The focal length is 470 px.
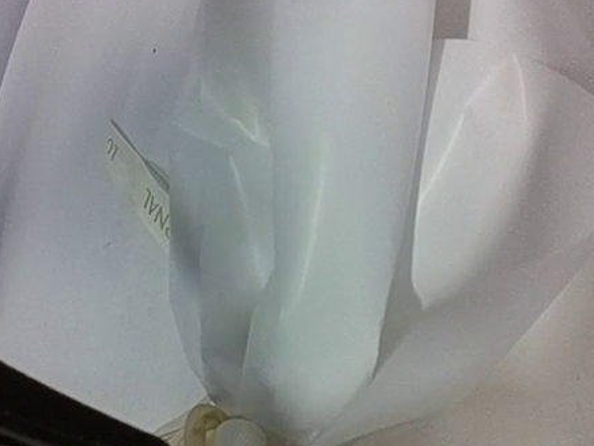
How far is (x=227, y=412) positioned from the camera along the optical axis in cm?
10.1

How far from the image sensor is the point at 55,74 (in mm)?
356

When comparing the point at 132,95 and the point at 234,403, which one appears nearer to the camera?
the point at 234,403

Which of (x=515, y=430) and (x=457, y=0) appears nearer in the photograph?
(x=515, y=430)

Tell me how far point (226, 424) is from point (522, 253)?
0.297 feet

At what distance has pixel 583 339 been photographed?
0.373 feet

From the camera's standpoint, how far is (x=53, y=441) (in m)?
0.062

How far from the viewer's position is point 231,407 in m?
0.101

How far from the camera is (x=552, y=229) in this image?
4.72 inches

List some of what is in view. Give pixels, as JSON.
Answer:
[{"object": "paper", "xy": [309, 165]}]

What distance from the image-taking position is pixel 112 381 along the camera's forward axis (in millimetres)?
243

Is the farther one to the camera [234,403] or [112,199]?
[112,199]

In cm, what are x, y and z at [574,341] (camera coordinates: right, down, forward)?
(8.0, 3.3, 11.5)

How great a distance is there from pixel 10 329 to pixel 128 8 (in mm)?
287

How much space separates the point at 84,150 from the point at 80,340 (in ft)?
0.422

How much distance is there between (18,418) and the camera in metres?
0.060

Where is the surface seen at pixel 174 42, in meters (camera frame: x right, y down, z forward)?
(-0.068, -0.103, 0.247)

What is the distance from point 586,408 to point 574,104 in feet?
0.290
